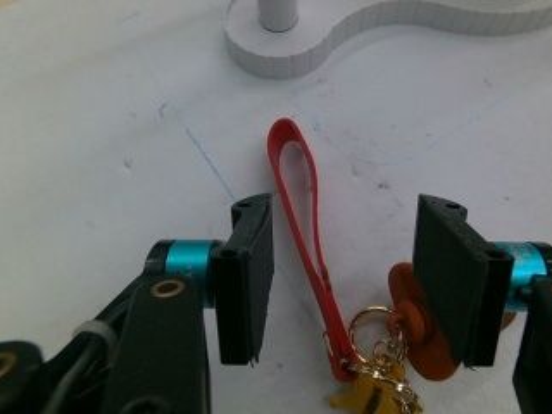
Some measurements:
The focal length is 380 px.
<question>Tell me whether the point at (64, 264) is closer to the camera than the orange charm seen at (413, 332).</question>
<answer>No.</answer>
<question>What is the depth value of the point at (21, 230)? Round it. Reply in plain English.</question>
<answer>17 centimeters from the camera.</answer>
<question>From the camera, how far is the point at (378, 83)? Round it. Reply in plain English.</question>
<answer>Looks like 19 centimeters.</answer>
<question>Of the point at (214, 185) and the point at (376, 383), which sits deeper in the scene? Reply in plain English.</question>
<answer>That's the point at (214, 185).</answer>
